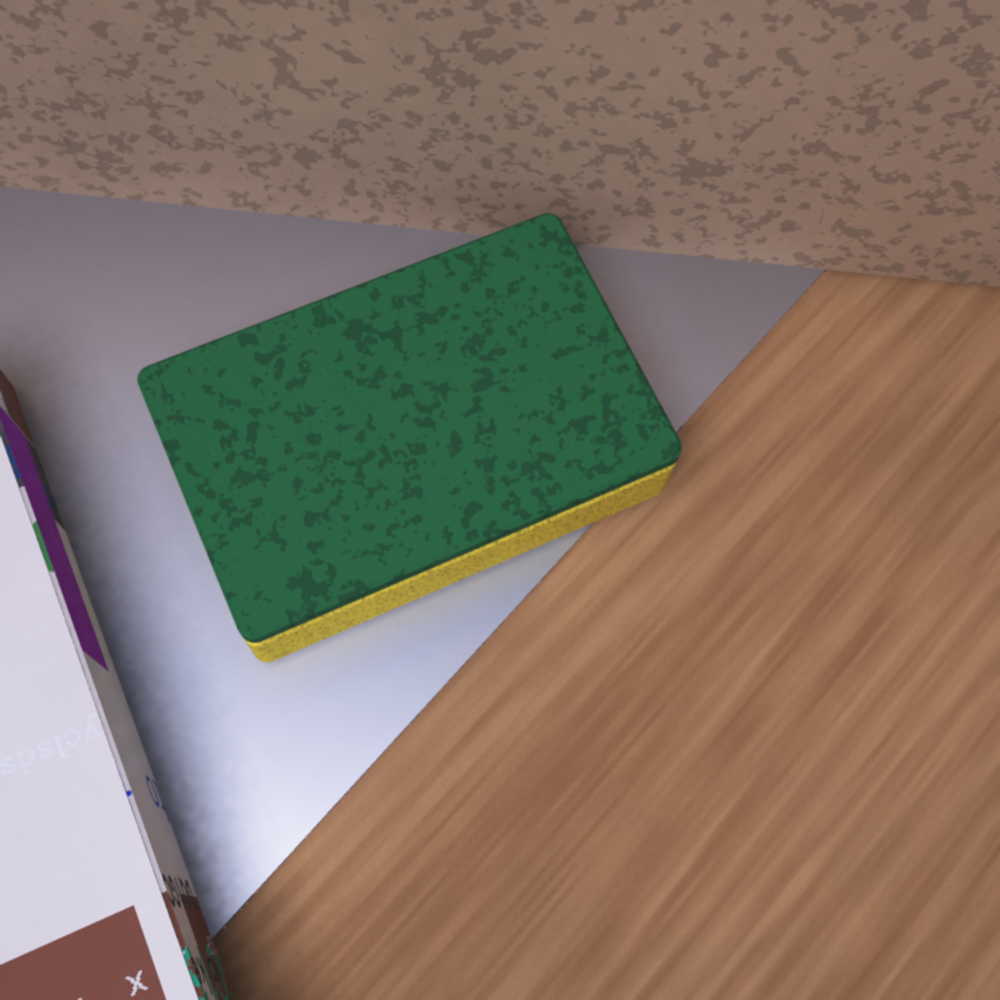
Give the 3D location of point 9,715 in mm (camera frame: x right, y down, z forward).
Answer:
(-99, 44, 259)

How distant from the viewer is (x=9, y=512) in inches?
10.75

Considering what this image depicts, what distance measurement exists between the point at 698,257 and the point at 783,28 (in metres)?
0.089

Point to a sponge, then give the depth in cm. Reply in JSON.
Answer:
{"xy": [407, 433], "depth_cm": 28.9}

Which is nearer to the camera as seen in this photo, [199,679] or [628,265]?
[199,679]

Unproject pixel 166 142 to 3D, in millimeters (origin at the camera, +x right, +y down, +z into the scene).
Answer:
(-81, -87, 311)

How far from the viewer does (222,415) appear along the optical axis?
288 mm

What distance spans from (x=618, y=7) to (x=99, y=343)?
15.4 cm

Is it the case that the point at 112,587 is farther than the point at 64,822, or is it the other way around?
the point at 112,587

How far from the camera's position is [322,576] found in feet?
0.909

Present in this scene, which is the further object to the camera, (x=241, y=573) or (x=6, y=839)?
(x=241, y=573)

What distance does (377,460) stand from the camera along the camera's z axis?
0.939 feet

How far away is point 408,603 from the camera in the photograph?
0.304 meters

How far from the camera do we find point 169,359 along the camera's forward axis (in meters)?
0.293

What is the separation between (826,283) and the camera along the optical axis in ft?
1.113

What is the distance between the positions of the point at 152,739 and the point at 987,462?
8.45 inches

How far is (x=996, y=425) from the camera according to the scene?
1.075 ft

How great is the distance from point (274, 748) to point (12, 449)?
88mm
